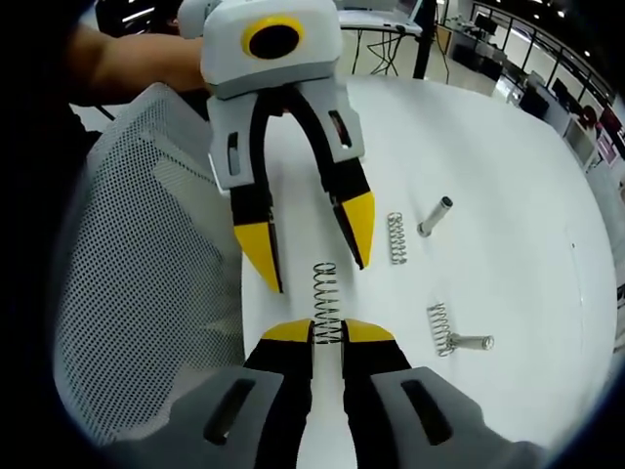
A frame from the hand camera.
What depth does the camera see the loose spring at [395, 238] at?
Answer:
roughly 19.7 cm
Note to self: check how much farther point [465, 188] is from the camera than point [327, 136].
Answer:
roughly 11.4 cm
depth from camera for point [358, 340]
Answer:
roughly 8.4 cm
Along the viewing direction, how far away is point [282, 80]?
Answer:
roughly 9.6 cm
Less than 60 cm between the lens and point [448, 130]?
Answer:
yes
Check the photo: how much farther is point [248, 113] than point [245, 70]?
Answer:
roughly 2.7 cm
